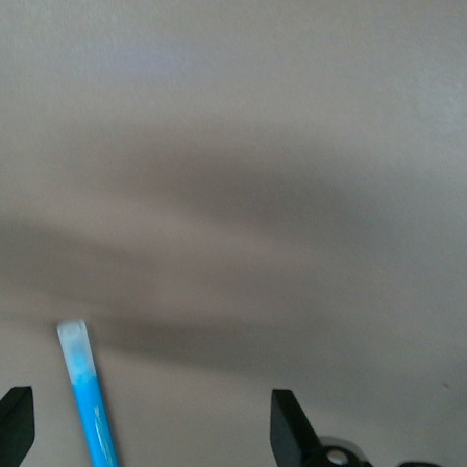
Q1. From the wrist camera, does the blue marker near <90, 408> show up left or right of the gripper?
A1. left

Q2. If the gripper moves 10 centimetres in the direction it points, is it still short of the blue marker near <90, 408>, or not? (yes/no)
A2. no

